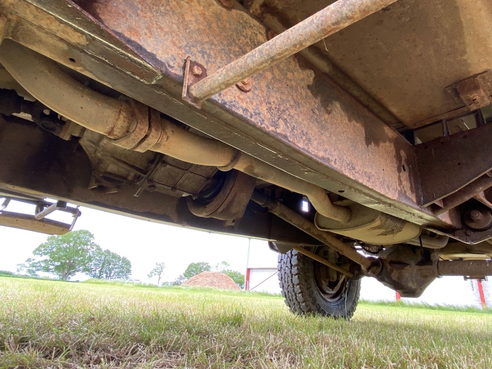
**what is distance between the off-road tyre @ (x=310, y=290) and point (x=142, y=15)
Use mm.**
~1981 mm.

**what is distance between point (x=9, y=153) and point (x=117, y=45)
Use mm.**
~784 mm.

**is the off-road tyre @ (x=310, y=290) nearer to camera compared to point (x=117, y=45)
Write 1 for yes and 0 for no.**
0

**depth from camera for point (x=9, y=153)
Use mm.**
~1408 mm.

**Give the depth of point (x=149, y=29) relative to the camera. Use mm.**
~921 mm.

